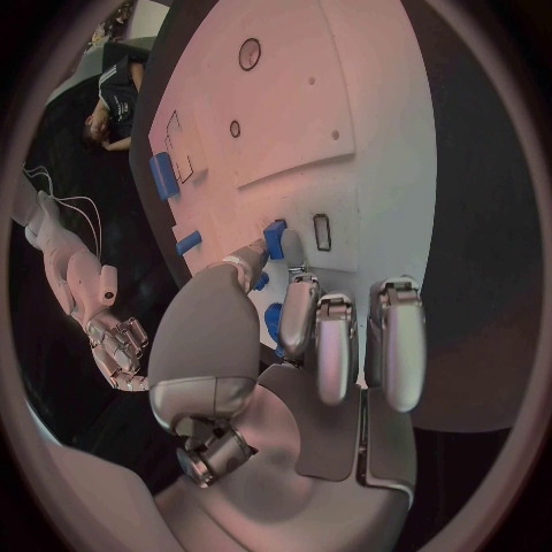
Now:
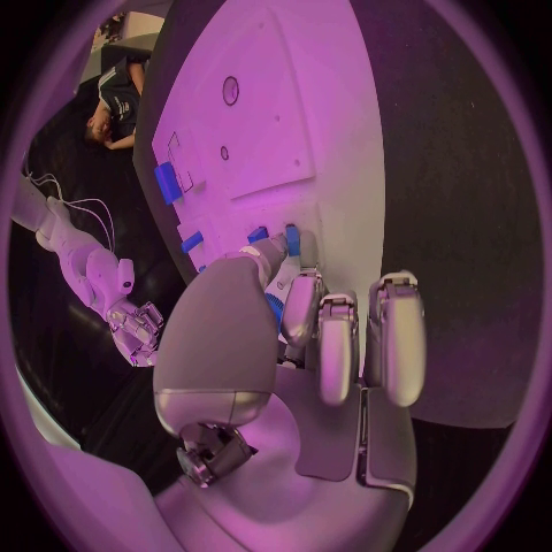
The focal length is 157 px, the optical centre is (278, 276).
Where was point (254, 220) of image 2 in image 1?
[270, 212]
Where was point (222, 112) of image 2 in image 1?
[237, 80]
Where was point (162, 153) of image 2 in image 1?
[159, 140]
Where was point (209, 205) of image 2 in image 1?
[211, 197]
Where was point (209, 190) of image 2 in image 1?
[212, 178]
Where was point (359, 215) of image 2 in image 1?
[406, 205]
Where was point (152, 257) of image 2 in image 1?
[147, 263]
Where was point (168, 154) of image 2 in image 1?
[165, 140]
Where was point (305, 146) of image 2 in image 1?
[345, 116]
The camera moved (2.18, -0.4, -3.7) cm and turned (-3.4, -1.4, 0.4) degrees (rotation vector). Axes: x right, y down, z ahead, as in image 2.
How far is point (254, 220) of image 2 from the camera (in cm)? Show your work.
Match in image 1: (270, 212)
Lens distortion: too large to triangulate
Estimated depth ~ 17.4 cm
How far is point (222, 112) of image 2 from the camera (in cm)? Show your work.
Match in image 1: (237, 80)
Lens distortion: too large to triangulate
Estimated depth ~ 11.7 cm
